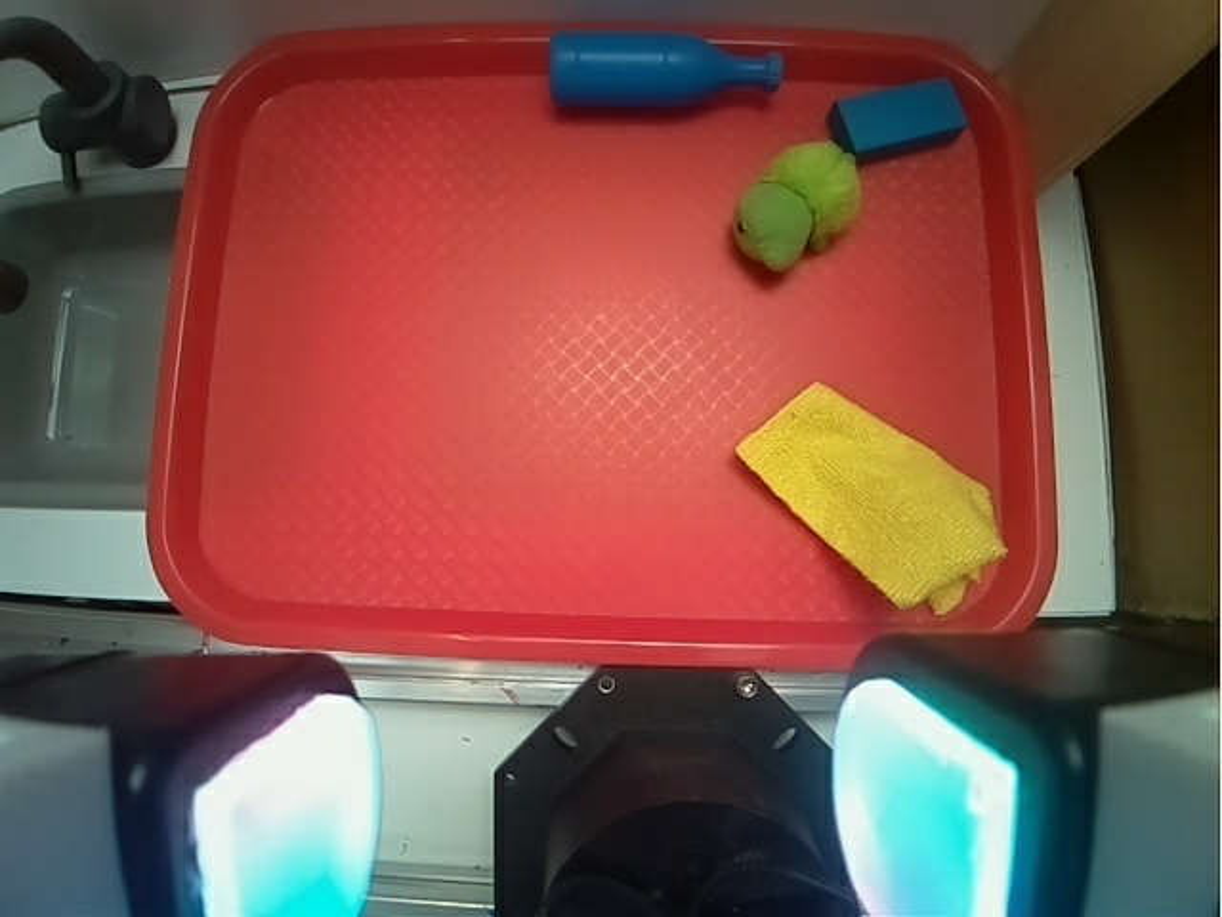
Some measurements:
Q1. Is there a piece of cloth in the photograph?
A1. Yes, there is a piece of cloth.

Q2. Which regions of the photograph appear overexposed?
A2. The glowing surfaces at the lower left and lower right.

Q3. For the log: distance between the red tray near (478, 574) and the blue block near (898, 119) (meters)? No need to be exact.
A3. 0.30 meters

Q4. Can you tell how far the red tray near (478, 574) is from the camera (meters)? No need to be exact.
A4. 0.29 meters

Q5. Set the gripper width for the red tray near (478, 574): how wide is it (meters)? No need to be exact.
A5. 0.27 meters

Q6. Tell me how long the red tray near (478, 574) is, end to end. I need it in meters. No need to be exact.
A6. 0.42 meters

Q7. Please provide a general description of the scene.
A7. A red tray with a woven texture holds a blue bottle-shaped object, a blue rectangular block, a green plush toy and a folded yellow cloth. A grey sink with a dark tap is visible to the left of the tray. Dark mechanical parts and two brightly glowing gripper fingers appear along the bottom of the view.

